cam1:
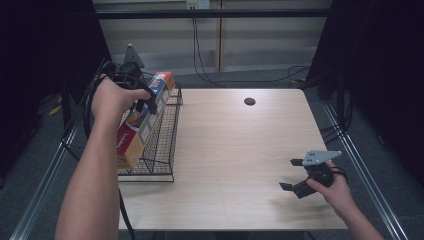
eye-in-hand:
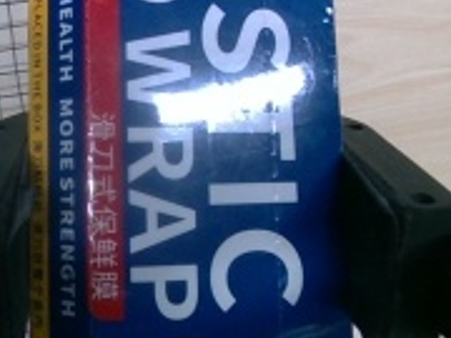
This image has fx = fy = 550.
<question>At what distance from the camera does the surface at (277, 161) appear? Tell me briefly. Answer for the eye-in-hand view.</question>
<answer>Its depth is about 85 mm.</answer>
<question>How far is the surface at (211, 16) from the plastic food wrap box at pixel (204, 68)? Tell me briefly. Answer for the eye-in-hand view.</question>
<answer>I get 8 mm.</answer>
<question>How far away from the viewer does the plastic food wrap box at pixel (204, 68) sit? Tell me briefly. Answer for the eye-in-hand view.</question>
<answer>81 mm, roughly.</answer>
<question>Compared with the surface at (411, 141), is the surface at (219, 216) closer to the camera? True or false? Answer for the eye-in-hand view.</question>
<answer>true</answer>
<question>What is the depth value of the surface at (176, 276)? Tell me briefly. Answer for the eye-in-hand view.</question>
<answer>Somewhere near 78 mm.</answer>
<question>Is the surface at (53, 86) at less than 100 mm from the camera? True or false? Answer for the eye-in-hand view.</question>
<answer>true</answer>
